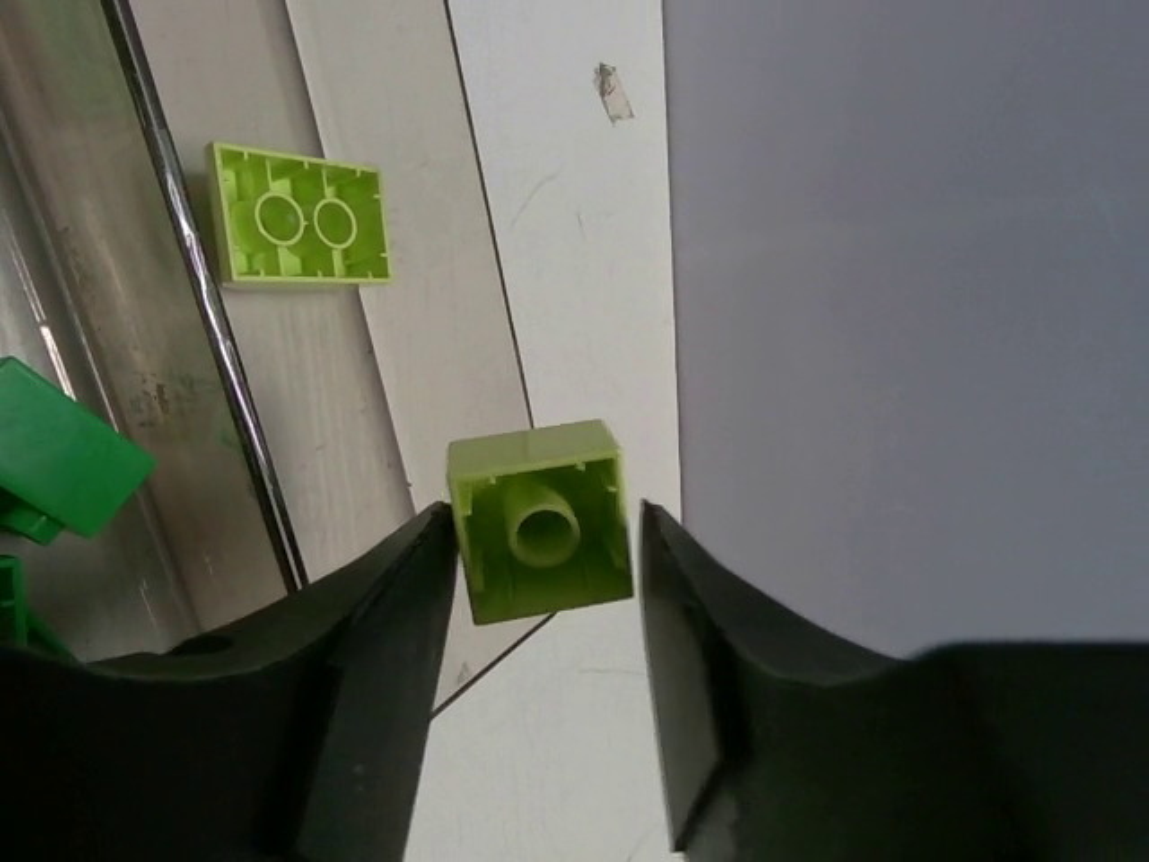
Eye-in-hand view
Question: I'd like to know the width of the longer lime lego at pixel x=300, y=214.
a. 5.0 inches b. 2.0 inches c. 3.1 inches d. 1.2 inches
Answer: d

Question: Which one is farther, camera-wise: the longer lime lego at pixel x=300, y=214 or the small lime lego at pixel x=541, y=521?
a. the small lime lego b. the longer lime lego
Answer: b

